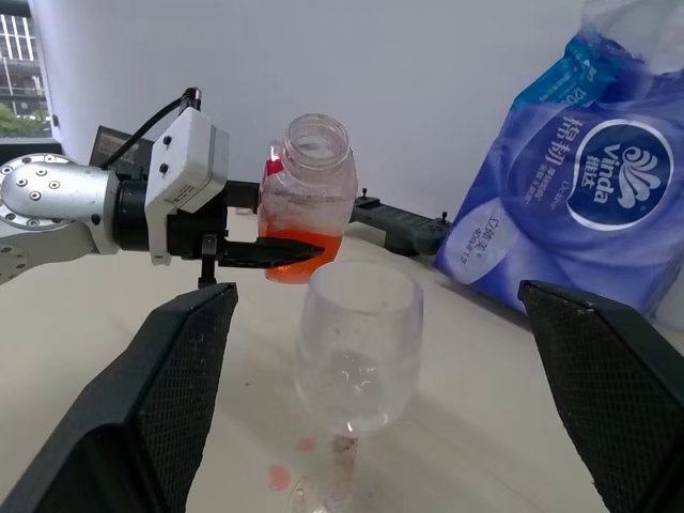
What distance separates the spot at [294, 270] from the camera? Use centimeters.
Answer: 32.2
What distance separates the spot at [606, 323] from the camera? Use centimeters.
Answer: 7.3
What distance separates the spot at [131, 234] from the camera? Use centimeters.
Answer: 27.2
